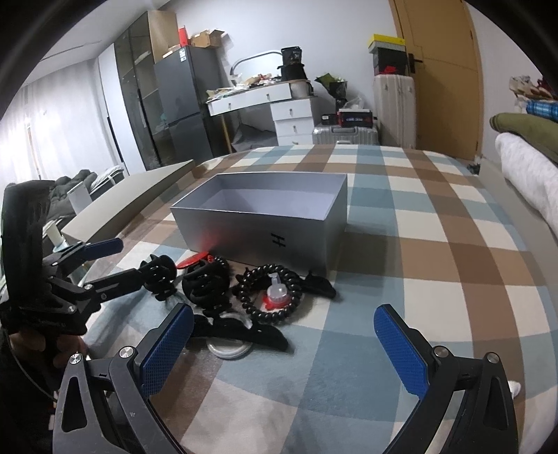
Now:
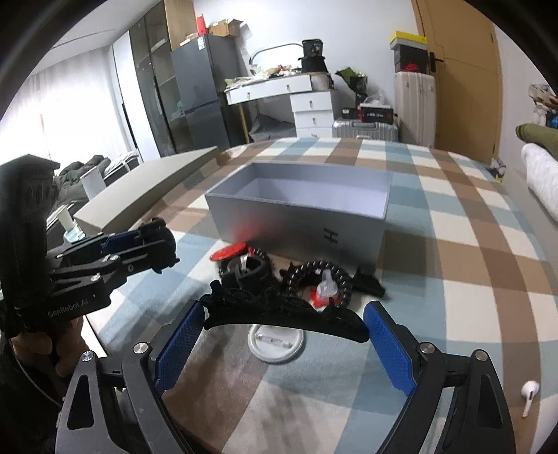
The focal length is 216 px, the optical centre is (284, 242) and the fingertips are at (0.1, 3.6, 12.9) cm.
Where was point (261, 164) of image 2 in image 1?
[226, 175]
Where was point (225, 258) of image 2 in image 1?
[189, 266]
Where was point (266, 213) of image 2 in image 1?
[221, 223]
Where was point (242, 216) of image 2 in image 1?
[204, 226]
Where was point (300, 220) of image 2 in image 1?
[250, 228]
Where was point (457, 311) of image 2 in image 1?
[418, 310]
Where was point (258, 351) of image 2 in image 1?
[214, 349]
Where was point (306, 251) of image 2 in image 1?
[262, 256]
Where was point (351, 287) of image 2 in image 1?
[300, 290]
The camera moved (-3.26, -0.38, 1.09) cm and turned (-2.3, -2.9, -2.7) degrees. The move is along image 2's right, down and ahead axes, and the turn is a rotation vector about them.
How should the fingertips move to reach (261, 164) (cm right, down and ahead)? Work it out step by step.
In image 1: (226, 175)
Lens distortion: too large to triangulate
Depth ≈ 27.1 cm
Right of the camera ≈ -3.1 cm
Down from the camera ≈ -10.3 cm
Offset = (right, down, depth) − fingertips = (-3.1, -10.3, 27.1) − (0.1, 3.6, 12.9) = (-3.2, -13.9, 14.2) cm
Would closing now pinch that exact spot? no
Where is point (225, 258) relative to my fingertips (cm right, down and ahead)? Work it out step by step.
In image 1: (189, 266)
Lens distortion: too large to triangulate
Depth ≈ 20.8 cm
Right of the camera ≈ -5.9 cm
Down from the camera ≈ 1.6 cm
Offset = (right, down, depth) − fingertips = (-5.9, 1.6, 20.8) − (0.1, 3.6, 12.9) = (-6.0, -2.0, 7.9) cm
Would closing now pinch that exact spot? no
